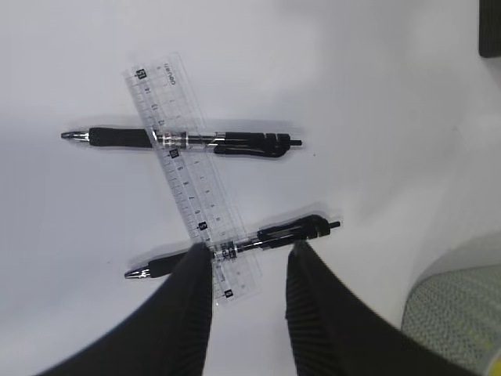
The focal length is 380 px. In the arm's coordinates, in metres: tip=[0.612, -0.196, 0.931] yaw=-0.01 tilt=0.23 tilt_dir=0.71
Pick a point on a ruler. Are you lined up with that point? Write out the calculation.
Ruler: pixel (192, 176)
Going straight down, the gripper lands at: (207, 157)
Offset right in the picture ~ -0.011 m
Offset up in the picture ~ -0.012 m
Picture right, in the arm's axes = (cos(yaw), sin(yaw)) = (cos(-0.01), sin(-0.01)) = (1.000, -0.010)
Picture up, in the arm's axes = (-sin(yaw), cos(yaw)) = (0.010, 1.000)
Move = offset right * picture right + offset up * picture up = -0.011 * (1.000, -0.010) + (-0.012) * (0.010, 1.000) = (-0.011, -0.012) m
Goal = tip + move = (0.612, -0.196) + (-0.011, -0.012) = (0.601, -0.208) m
Distance to move = sqrt((-0.011)**2 + (-0.012)**2) = 0.016 m
Lined up (within 0.02 m)? 0.016 < 0.02, so yes
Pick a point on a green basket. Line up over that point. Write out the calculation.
Green basket: pixel (458, 314)
Going straight down, the gripper lands at: (207, 157)
Offset right in the picture ~ 0.144 m
Offset up in the picture ~ -0.089 m
Picture right, in the arm's axes = (cos(yaw), sin(yaw)) = (cos(-0.01), sin(-0.01)) = (1.000, -0.010)
Picture up, in the arm's axes = (-sin(yaw), cos(yaw)) = (0.010, 1.000)
Move = offset right * picture right + offset up * picture up = 0.144 * (1.000, -0.010) + (-0.089) * (0.010, 1.000) = (0.143, -0.090) m
Goal = tip + move = (0.612, -0.196) + (0.143, -0.090) = (0.755, -0.286) m
Distance to move = sqrt(0.143**2 + (-0.090)**2) = 0.169 m
Lined up before moving (within 0.02 m)? 0.169 >= 0.02, so no
